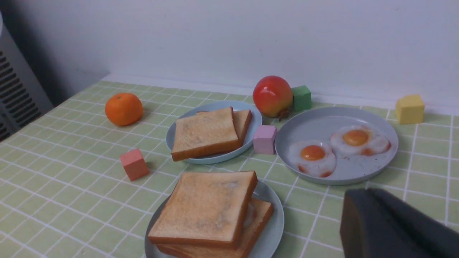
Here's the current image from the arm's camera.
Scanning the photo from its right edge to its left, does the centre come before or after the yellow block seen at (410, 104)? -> after
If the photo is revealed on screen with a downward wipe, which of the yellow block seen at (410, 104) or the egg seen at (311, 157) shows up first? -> the yellow block
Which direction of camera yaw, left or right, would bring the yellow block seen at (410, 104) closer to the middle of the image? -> right
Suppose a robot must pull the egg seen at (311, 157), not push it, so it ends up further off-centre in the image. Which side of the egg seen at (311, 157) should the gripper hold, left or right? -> right
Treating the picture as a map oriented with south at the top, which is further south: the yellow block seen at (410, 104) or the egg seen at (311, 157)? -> the yellow block
